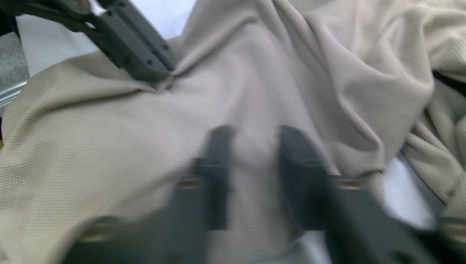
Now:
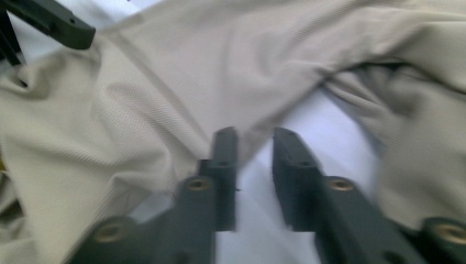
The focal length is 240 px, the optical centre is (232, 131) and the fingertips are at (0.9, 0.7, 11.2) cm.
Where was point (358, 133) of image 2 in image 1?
[409, 181]
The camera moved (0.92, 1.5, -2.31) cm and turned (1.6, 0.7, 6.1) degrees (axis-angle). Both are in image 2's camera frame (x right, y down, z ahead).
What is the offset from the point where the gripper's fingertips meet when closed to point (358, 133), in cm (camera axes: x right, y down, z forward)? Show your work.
Match in image 1: (409, 181)
Lens distortion: small
Without the rotation = (409, 181) rotated by (-1.6, -0.7, -6.1) degrees = (410, 169)
Shift in x = 410 - 358 = 52 px
Pixels from centre = 410 - 232 = 178 px
Depth = (focal length * move right - pixels from centre * move ahead) / shift = (240 * 0.92 - 178 * (-2.31)) / 52 = (220.8 - (-411.18)) / 52 = 631.98 / 52 = 12.2 cm
Right of the camera = (x - centre x) * depth / focal length = (358 - 232) * 12.2 / 240 = 6.4 cm
Down from the camera = (y - centre y) * depth / focal length = (133 - 131) * 12.2 / 240 = 0.1 cm
Offset = (right, down, depth) - fingertips = (6.4, 0.1, 12.2) - (0.9, 0.7, 11.2) = (5.5, -0.6, 1.0) cm
Between the fingers? no
